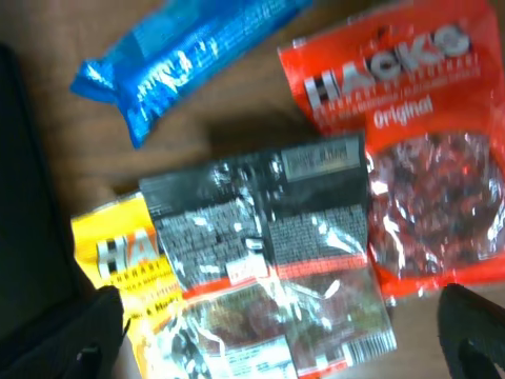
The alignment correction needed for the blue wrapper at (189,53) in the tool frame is 0.047 m left and 0.061 m up.
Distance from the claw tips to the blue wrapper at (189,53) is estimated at 0.145 m.
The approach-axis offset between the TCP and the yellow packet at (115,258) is 0.091 m.
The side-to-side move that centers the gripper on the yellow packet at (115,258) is 0.094 m left.
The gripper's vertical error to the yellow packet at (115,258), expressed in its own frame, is 0.049 m down.
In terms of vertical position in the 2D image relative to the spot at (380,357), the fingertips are further up.
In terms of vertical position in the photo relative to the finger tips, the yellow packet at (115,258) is further up.
